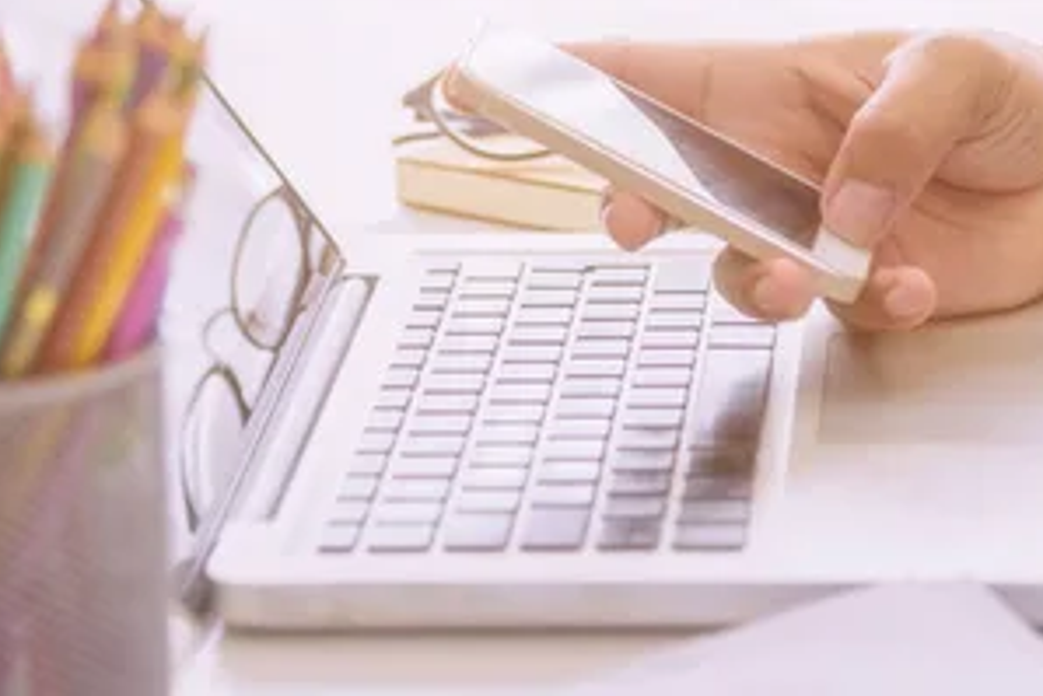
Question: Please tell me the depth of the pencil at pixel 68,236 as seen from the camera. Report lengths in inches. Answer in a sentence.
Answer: The camera is separated from the pencil at pixel 68,236 by 36.7 in.

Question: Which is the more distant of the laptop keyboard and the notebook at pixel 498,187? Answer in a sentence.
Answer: Of the laptop keyboard and the notebook at pixel 498,187, the camera is farther from the notebook.

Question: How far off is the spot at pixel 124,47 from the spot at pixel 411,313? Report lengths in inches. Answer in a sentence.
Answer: As the crow flies, the spot at pixel 411,313 to the spot at pixel 124,47 is 13.3 in.

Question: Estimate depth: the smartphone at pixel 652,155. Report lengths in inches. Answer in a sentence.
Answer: From the viewpoint of this photo, the smartphone at pixel 652,155 is 48.2 in away.

